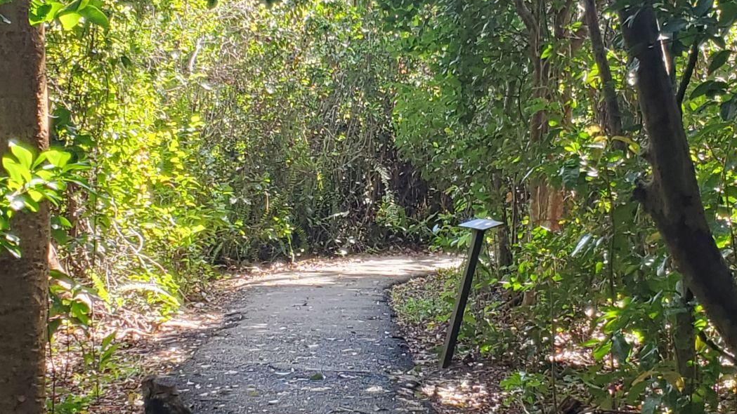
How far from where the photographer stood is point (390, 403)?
567cm

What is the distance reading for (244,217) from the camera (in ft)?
47.7

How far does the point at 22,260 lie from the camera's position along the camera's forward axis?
3.24 meters

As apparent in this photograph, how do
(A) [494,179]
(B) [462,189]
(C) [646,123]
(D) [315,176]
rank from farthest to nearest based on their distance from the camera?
(D) [315,176], (B) [462,189], (A) [494,179], (C) [646,123]

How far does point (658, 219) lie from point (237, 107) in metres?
12.9

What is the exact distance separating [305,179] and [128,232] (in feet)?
26.1

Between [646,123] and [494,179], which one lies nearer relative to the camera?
[646,123]

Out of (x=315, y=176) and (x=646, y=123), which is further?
(x=315, y=176)

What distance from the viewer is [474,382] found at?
6.40 meters

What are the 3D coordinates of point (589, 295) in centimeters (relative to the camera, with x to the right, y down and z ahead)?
(128, 51, 449)

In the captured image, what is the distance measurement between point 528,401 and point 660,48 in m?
3.54

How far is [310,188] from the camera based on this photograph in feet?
53.3

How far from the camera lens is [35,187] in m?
2.36

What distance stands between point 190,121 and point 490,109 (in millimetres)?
5191

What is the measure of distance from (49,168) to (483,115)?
20.4ft

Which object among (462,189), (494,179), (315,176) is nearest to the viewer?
(494,179)

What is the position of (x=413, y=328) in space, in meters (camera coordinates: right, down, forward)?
(0.51, 1.37, 8.88)

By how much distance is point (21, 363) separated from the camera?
325cm

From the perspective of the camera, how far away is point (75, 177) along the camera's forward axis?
2366 millimetres

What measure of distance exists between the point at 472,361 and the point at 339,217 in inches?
403

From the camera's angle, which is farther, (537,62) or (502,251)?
(502,251)

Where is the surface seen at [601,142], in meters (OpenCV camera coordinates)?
(1.05, -0.29, 3.53)

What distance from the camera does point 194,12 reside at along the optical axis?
13567 millimetres
